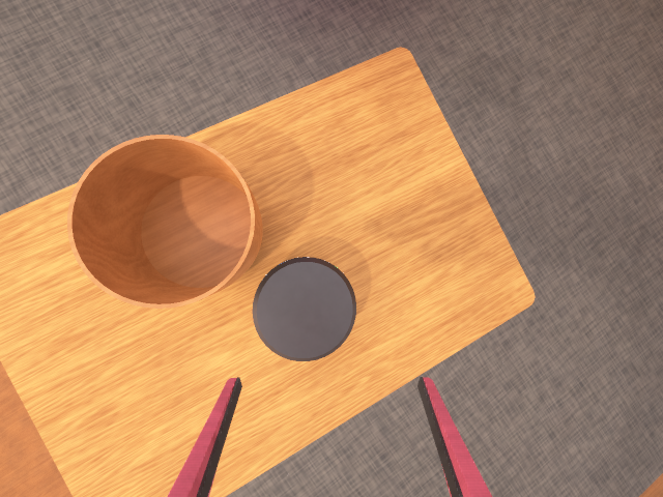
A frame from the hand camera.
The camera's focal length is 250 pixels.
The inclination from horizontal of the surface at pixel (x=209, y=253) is 0 degrees.
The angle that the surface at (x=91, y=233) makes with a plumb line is 1 degree.
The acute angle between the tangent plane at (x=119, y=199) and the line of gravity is 4 degrees.
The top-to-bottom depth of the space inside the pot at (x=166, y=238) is 61 millimeters.
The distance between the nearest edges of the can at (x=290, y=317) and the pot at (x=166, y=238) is 15 millimeters.
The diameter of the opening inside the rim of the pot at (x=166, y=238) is 109 millimeters.
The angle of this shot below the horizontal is 83 degrees.
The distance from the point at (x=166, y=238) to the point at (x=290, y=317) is 131 millimeters.
